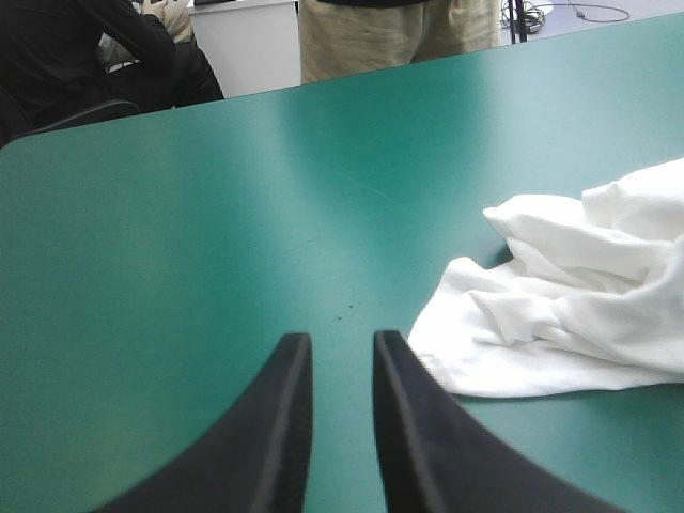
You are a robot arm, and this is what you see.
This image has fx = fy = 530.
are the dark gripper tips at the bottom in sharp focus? no, they're blurry
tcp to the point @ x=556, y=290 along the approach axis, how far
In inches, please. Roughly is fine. Approximately 8 in.
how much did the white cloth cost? can't tell from the photo
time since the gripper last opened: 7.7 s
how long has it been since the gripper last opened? 7.7 s
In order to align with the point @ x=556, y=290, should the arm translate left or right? Right.
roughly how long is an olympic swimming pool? 50 metres
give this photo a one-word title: tabletop
